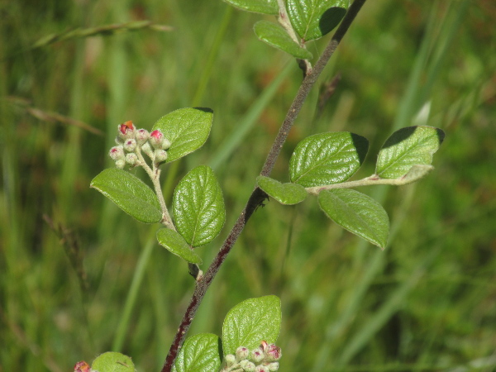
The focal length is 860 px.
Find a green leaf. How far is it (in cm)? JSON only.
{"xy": [198, 207], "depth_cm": 26.9}
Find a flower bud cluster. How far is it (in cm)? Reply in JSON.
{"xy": [138, 145], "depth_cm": 27.2}
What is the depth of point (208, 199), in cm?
27.0
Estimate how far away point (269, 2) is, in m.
0.27
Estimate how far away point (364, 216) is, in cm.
25.3
